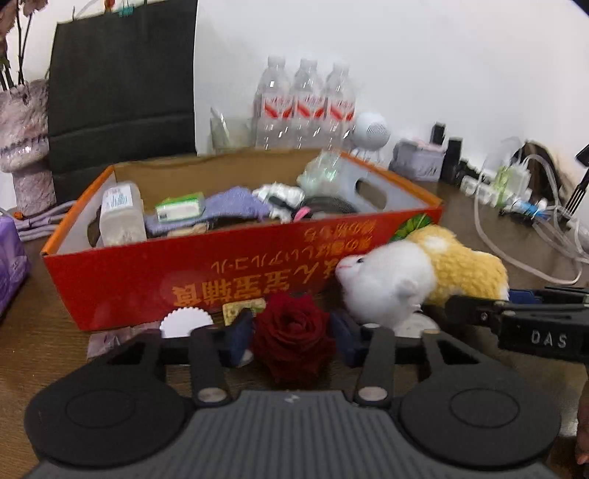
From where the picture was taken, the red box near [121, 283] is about 16 centimetres away.
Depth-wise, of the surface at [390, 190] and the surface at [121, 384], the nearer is the surface at [121, 384].
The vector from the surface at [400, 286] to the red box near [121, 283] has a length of 18 centimetres.
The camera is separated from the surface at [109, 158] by 34 centimetres.
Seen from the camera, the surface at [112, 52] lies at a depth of 26 centimetres.
